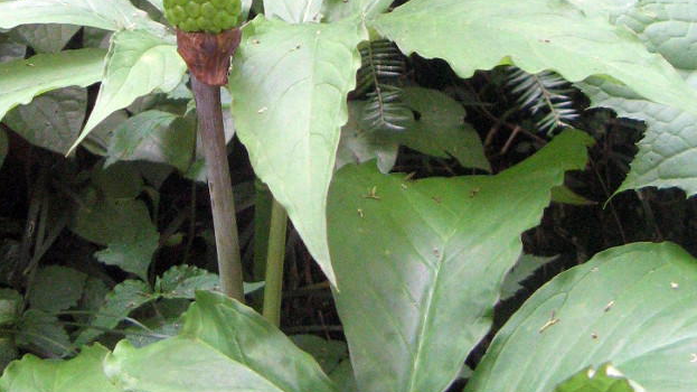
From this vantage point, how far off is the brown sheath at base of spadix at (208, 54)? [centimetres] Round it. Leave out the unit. 41
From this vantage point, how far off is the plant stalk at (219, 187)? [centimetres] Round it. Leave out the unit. 44
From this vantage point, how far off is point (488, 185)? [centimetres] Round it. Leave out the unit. 47
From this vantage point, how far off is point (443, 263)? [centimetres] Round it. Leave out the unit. 44
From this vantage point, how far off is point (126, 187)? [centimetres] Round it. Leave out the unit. 64
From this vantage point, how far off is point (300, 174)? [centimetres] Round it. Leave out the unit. 35
